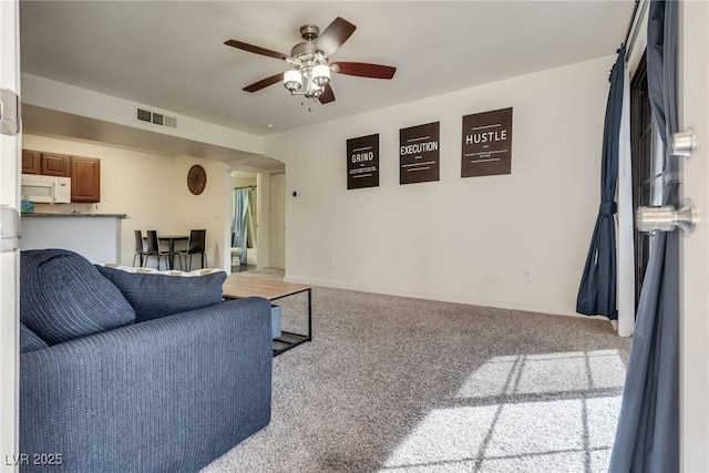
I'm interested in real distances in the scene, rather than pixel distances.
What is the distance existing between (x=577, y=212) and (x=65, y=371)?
3918 mm

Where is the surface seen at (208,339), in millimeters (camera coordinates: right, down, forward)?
(-547, 387, 1285)

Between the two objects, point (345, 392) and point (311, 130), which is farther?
point (311, 130)

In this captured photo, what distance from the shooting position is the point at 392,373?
2.13 meters

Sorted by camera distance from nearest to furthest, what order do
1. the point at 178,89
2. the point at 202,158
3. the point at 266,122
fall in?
the point at 178,89 → the point at 266,122 → the point at 202,158

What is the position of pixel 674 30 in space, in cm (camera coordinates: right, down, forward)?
(62, -40, 67)

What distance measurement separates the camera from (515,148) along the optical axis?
3688 millimetres

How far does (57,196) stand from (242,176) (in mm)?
3911

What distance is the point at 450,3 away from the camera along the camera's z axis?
242 cm

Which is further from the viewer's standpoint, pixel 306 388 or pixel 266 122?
pixel 266 122

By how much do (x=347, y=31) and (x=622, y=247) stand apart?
2636 millimetres

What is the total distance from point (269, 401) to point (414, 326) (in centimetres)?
183

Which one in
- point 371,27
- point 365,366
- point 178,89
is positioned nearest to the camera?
point 365,366

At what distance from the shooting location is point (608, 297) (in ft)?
9.92

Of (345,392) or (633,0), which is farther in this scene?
(633,0)

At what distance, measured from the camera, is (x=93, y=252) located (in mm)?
4020

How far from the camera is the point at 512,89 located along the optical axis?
3.69 metres

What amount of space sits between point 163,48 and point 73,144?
185 inches

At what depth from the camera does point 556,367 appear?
223 centimetres

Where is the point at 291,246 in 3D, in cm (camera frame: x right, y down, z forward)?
(-104, 17, 567)

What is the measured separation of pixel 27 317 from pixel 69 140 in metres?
6.82

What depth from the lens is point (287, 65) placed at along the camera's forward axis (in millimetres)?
3383

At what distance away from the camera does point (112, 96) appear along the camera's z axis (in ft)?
13.2
